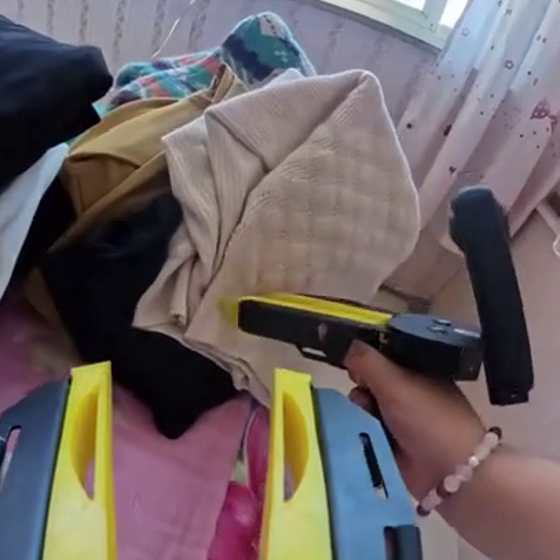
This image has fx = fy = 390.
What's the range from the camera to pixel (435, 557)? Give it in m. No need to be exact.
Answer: 0.99 m.
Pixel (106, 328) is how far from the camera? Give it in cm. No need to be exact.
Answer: 31 cm.
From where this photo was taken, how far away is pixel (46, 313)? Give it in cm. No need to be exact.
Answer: 35 cm.
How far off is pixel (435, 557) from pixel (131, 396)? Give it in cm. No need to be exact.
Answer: 120 cm.
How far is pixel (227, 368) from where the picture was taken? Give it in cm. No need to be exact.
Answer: 35 cm.
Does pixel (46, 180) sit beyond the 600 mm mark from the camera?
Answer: No.
